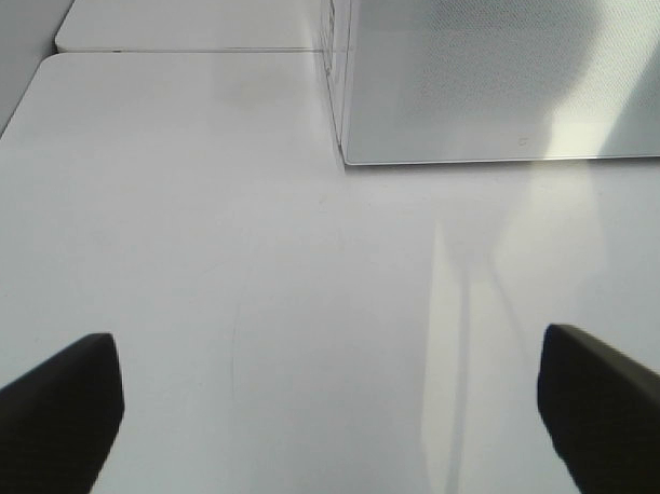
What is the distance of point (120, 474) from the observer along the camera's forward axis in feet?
1.135

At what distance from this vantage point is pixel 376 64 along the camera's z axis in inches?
17.00

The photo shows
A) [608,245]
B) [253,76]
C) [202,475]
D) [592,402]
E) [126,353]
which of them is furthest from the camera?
[253,76]

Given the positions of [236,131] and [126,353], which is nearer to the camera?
[126,353]

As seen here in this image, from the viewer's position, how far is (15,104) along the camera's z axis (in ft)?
1.908

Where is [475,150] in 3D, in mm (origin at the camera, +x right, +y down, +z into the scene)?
(145, -96, 529)

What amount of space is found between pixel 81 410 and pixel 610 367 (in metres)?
0.098

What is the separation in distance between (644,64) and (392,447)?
1.277 ft

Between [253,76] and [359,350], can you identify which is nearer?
[359,350]

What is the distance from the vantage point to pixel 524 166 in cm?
55.3

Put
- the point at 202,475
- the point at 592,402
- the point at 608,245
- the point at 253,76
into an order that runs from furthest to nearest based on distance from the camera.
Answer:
the point at 253,76
the point at 608,245
the point at 202,475
the point at 592,402

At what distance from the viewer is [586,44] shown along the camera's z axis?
1.463ft

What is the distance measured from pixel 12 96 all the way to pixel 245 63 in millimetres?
263

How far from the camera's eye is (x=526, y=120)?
0.504 m

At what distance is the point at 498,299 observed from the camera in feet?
1.460

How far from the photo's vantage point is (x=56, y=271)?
444 millimetres

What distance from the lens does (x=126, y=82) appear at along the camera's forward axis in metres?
0.622

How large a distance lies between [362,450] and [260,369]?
9.1cm

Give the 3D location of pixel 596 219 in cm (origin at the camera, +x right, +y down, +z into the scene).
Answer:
(25.2, -2.6, 50.9)

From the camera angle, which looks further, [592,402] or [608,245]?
[608,245]

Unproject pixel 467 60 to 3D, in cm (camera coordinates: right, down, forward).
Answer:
(11.5, -15.7, 44.4)

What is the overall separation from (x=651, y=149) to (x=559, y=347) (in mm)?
539

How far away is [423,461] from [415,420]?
0.027 meters
